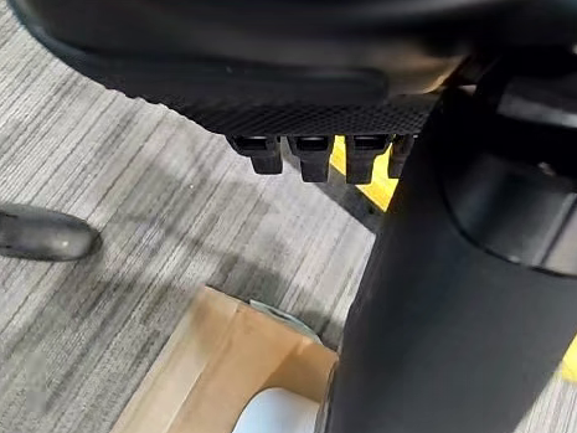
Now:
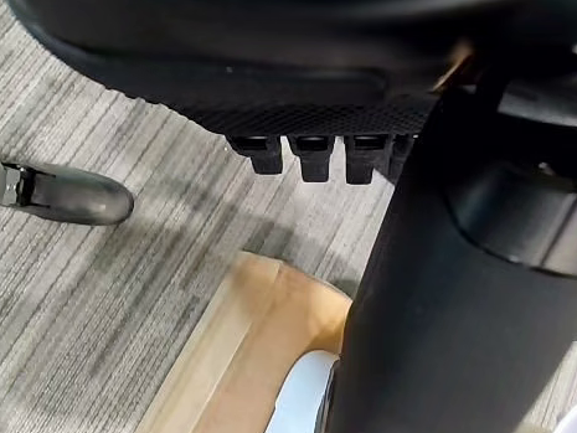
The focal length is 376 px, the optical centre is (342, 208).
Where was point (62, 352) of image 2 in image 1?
[16, 389]
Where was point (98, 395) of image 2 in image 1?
[51, 431]
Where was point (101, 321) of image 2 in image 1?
[57, 357]
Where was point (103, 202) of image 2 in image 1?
[65, 239]
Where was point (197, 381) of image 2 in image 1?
[152, 419]
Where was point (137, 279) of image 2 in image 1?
[96, 314]
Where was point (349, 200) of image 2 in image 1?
[313, 234]
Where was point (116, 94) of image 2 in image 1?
[83, 133]
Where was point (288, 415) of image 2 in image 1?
out of view
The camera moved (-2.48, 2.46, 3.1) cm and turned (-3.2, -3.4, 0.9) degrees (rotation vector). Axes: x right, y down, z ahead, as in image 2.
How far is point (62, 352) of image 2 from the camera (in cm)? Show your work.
Same point in image 1: (16, 389)
Lens distortion: small
Without the rotation = (16, 389) rotated by (3.2, 3.4, -0.9) degrees = (63, 361)
Shift in y = 361 - 352 = 9 px, too small to triangulate
Depth by eye ≈ 47.2 cm
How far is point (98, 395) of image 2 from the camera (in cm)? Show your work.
Same point in image 1: (51, 431)
Lens distortion: small
Without the rotation = (51, 431) rotated by (3.2, 3.4, -0.9) degrees = (96, 399)
Shift in y = 399 - 395 = 4 px, too small to triangulate
Depth by eye ≈ 48.7 cm
